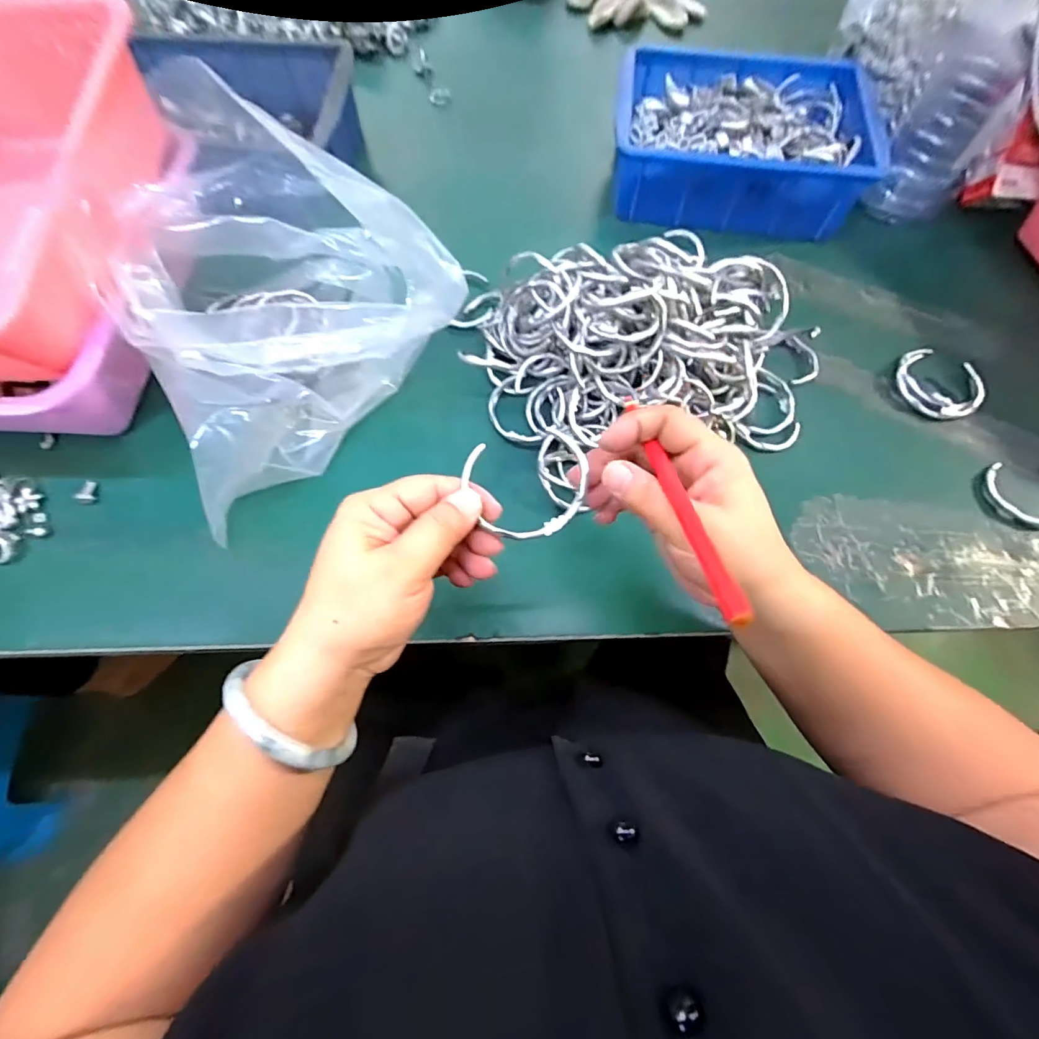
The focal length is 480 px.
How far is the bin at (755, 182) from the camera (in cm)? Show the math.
Endpoints: (615, 134), (891, 155)
Actual span ≈ 27.9 cm
Apparent span = √((891 − 615)² + (155 − 134)²) = 277 px
Depth = focal length × actual span / apparent span = 480 × 27.9 / 277 = 48.3 cm
